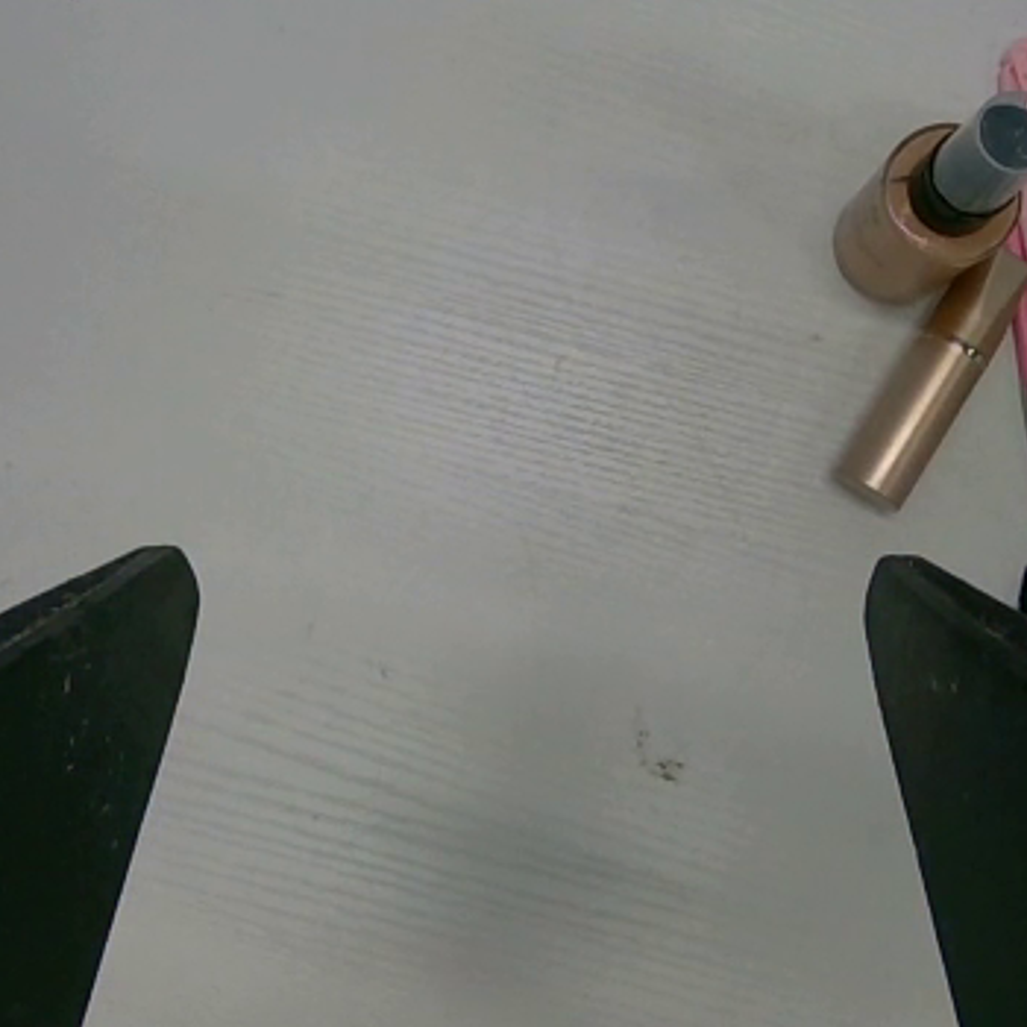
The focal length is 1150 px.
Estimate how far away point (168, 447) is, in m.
0.327
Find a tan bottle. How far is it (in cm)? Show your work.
Location: (940, 206)
Edges: (898, 150), (1003, 240)
Span in pixels = √((1003 - 898)² + (240 - 150)²) = 138 px
Physical span ≈ 3.4 cm
Depth = focal length × physical span / span in pixels = 1150 × 3.4 / 138 = 28.3 cm
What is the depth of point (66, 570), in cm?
32.3
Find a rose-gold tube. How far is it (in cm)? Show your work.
Location: (914, 412)
Edges: (863, 494), (1010, 254)
Span in pixels = √((1010 - 863)² + (494 - 254)²) = 281 px
Physical span ≈ 7.9 cm
Depth = focal length × physical span / span in pixels = 1150 × 7.9 / 281 = 32.3 cm
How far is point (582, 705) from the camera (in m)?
0.321
